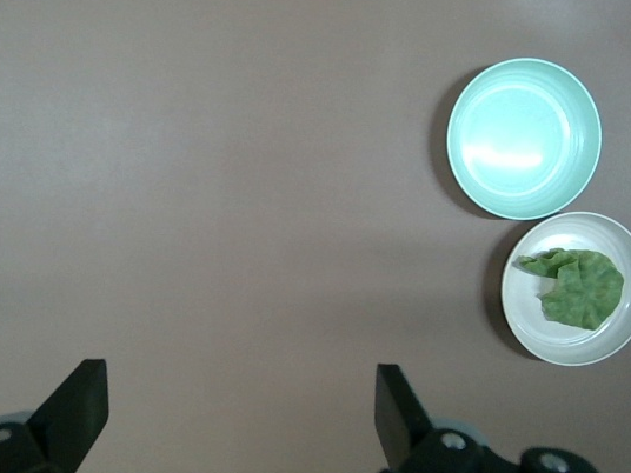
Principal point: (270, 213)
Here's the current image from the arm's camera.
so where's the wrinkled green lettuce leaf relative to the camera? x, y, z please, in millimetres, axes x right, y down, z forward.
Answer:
[406, 108, 584]
